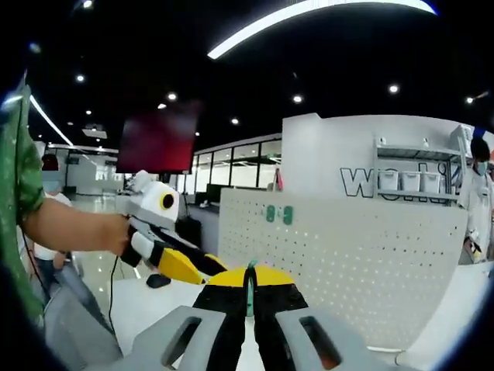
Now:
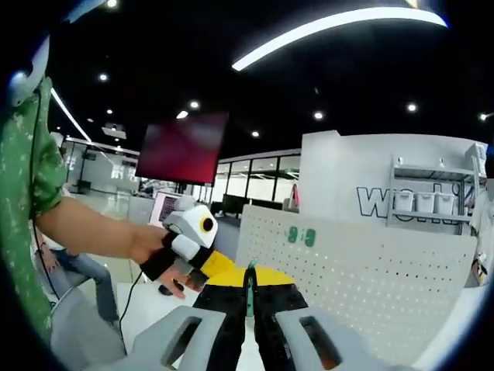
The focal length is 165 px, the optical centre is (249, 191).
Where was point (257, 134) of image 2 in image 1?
[237, 121]
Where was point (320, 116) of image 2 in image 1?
[299, 99]
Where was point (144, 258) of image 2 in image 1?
[121, 248]
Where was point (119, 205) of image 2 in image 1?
[106, 206]
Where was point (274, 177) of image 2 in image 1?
[256, 163]
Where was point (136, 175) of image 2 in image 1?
[117, 171]
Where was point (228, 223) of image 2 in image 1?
[212, 212]
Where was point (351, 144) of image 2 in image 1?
[333, 126]
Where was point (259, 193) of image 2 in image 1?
[243, 180]
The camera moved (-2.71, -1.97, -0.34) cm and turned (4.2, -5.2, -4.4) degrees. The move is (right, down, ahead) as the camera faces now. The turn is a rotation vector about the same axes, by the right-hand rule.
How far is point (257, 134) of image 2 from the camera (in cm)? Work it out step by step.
Same point in image 1: (237, 121)
Lens distortion: too large to triangulate
Depth ≈ 377.7 cm
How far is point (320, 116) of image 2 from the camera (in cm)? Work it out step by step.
Same point in image 1: (299, 99)
Lens distortion: too large to triangulate
Depth ≈ 227.8 cm
